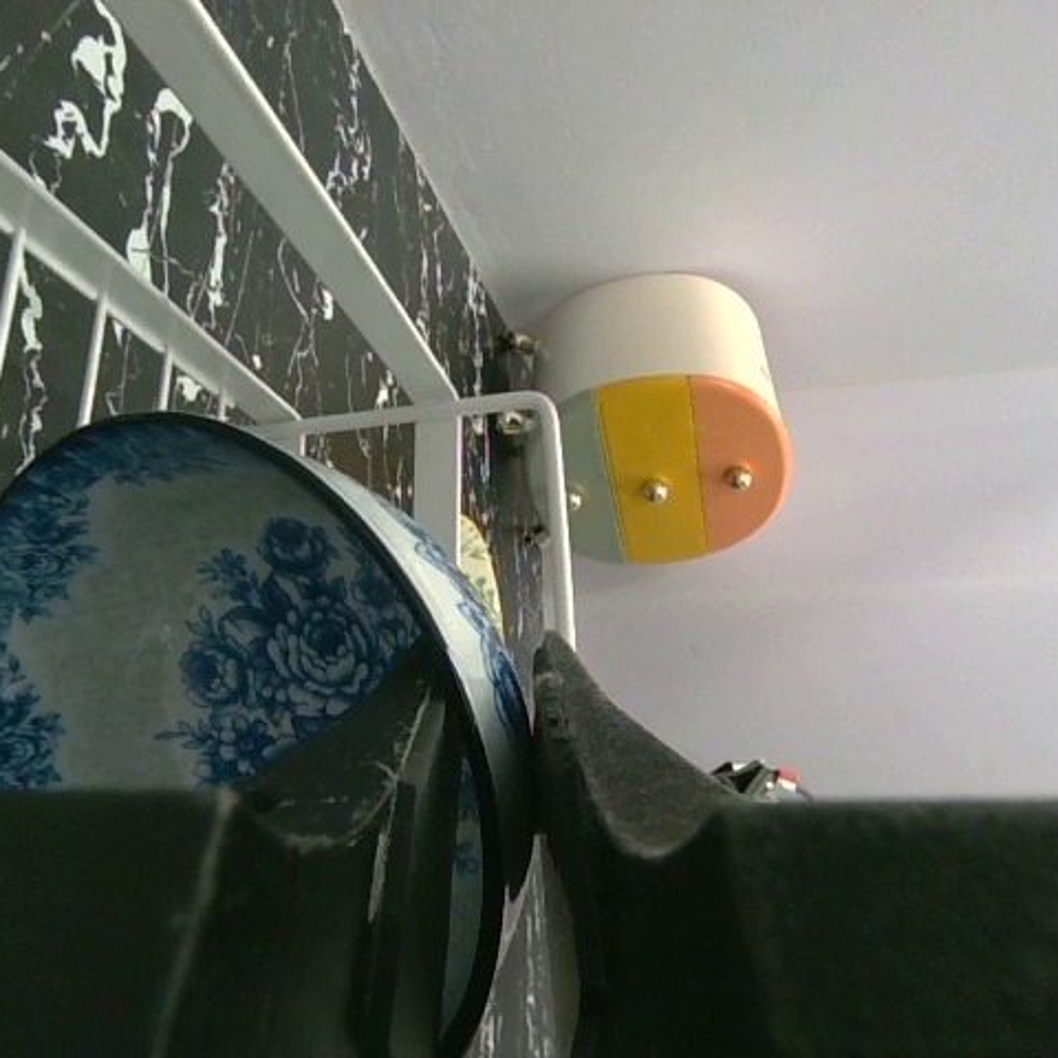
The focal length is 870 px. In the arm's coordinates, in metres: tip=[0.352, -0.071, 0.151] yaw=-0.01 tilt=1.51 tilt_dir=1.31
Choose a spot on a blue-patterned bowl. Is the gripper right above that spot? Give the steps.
Blue-patterned bowl: at (184, 594)
Spot straight below the gripper: (119, 669)
Offset right in the picture ~ -0.003 m
Offset up in the picture ~ 0.013 m
Picture right, in the arm's axes = (cos(yaw), sin(yaw)) = (cos(-0.01), sin(-0.01)) = (1.000, -0.010)
Picture up, in the arm's axes = (-sin(yaw), cos(yaw)) = (0.010, 1.000)
Move = offset right * picture right + offset up * picture up = -0.003 * (1.000, -0.010) + 0.013 * (0.010, 1.000) = (-0.003, 0.013) m
Target = tip + move = (0.352, -0.071) + (-0.003, 0.013) = (0.349, -0.058) m
Length of the move = sqrt((-0.003)**2 + 0.013**2) = 0.013 m
Lined up (within 0.02 m)? 0.013 < 0.02, so yes
